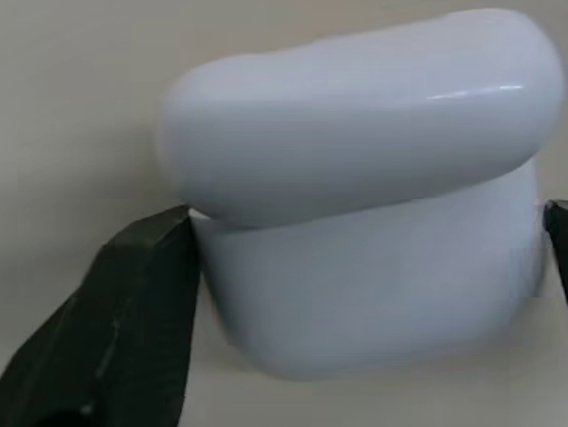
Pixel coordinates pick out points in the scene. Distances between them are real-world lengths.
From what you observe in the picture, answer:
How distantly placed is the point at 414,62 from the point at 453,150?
12 millimetres

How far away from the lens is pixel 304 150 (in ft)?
0.235

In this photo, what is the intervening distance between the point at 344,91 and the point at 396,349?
0.131ft

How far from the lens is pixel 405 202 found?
83 millimetres

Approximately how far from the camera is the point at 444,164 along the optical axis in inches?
2.92

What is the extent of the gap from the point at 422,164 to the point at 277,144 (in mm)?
18

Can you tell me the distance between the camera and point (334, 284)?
87mm

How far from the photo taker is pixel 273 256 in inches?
3.37

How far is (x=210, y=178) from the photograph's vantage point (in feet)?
0.243

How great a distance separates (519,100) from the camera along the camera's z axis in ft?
0.233

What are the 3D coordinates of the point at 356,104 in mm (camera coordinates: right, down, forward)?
(8, -13, 70)

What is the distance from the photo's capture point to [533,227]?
90 mm

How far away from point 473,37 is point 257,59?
1.06 inches

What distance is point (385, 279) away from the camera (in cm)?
8.6

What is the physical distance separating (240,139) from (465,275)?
0.039m

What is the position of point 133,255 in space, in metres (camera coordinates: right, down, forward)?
(-0.018, 0.005, 0.076)

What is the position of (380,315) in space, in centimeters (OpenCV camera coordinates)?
(1.4, 1.5, 8.8)

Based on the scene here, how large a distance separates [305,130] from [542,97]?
0.030 meters
